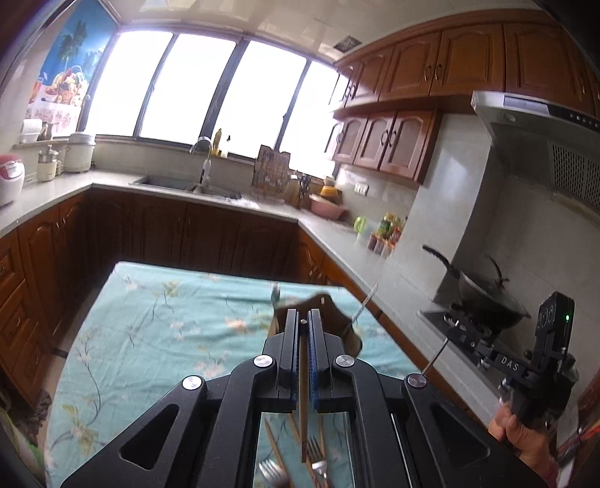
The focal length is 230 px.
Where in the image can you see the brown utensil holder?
(335,319)

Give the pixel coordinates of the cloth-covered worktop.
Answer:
[168,323]

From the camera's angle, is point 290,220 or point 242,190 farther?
point 242,190

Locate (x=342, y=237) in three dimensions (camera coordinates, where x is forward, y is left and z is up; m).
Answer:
(1.373, -0.240, 0.102)

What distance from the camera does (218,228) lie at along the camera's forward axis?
124.9cm

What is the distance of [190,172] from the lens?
5.375ft

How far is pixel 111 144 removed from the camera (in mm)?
1367

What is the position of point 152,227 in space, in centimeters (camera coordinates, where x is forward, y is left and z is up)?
(116.8, 83.5, 15.9)

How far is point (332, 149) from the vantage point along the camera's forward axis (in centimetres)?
185.1

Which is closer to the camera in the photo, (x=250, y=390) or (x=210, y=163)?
(x=250, y=390)

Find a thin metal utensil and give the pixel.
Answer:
(364, 303)

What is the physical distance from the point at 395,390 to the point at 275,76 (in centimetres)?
212.9

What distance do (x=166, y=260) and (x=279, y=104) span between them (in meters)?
1.439

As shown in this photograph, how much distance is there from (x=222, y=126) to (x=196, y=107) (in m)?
0.295

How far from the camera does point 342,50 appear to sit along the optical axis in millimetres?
1414

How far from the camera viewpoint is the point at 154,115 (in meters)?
1.474

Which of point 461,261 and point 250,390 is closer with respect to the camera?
point 250,390

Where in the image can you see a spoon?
(276, 292)

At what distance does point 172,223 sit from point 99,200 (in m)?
0.520

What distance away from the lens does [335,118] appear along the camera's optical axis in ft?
5.880

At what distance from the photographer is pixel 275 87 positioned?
5.249 ft
